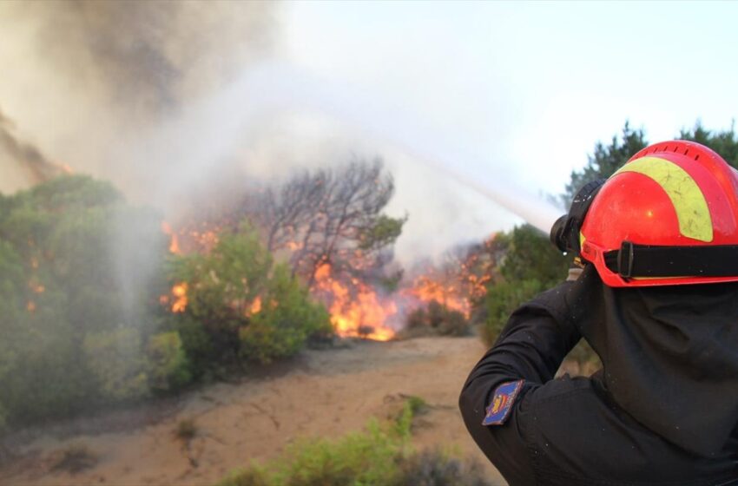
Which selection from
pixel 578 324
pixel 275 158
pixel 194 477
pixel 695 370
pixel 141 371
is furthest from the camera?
pixel 275 158

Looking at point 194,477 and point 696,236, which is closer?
point 696,236

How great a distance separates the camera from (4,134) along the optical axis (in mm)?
10195

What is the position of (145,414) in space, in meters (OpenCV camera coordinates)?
(-3.25, 2.49, 7.74)

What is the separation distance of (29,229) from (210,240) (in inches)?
267

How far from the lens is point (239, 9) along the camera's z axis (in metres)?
11.1

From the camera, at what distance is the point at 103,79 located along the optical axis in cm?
1109

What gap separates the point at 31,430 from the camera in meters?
6.75

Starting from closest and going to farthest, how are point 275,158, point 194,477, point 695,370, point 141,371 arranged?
point 695,370
point 194,477
point 141,371
point 275,158

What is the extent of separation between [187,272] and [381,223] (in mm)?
8219

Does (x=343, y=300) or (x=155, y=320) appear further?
(x=343, y=300)

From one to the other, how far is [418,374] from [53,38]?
9.34m

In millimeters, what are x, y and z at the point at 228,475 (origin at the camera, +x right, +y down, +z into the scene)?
(-1355, 2244, 5145)

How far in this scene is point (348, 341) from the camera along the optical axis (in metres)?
13.4

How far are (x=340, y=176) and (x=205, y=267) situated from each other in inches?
310

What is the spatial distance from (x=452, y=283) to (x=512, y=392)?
19.0 metres

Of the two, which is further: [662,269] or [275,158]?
[275,158]

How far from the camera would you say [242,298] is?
33.7 feet

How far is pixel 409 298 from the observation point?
18984 mm

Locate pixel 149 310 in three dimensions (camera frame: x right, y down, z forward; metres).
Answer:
(-3.57, 1.10, 8.68)

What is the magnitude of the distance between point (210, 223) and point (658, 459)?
1451 centimetres

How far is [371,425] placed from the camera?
4.55m

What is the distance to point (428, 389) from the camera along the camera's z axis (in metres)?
8.56
